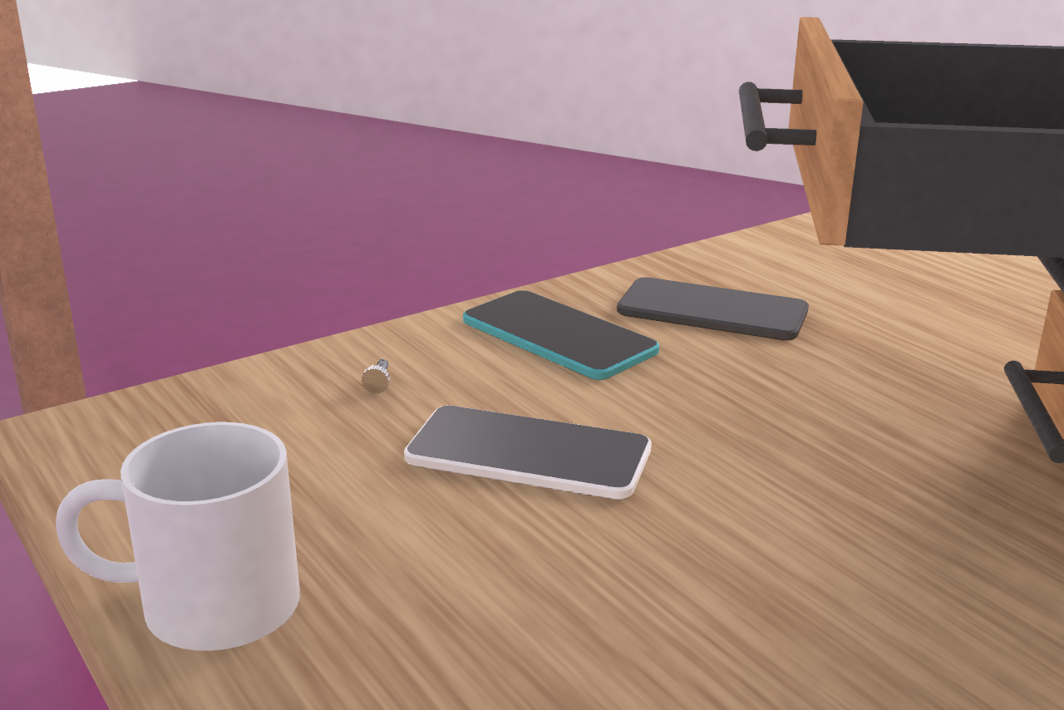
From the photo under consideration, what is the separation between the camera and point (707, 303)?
938 millimetres

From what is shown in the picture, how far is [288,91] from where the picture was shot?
14.970 ft

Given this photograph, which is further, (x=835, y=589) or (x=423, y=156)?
(x=423, y=156)

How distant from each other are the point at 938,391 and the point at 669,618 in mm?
328

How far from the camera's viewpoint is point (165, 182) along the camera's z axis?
368.7cm

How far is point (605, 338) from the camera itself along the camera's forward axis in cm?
87.6

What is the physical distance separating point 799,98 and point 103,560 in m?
0.45

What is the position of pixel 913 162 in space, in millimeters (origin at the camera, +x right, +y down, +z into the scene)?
(174, -88, 543)

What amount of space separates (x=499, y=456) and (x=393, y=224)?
268.6cm

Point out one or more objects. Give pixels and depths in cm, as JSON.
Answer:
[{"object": "mug", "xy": [200, 546], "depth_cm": 54.6}, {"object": "phone", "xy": [714, 308], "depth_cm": 92.9}]

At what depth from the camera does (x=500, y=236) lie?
3268mm

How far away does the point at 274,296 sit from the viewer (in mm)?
2879

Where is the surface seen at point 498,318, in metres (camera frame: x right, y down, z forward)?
(-0.026, -0.028, 0.908)

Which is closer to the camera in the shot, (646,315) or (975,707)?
(975,707)

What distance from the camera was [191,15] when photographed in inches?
183.25

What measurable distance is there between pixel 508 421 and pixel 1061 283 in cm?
33.5

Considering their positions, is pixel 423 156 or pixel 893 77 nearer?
pixel 893 77

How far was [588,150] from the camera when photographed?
158.53 inches
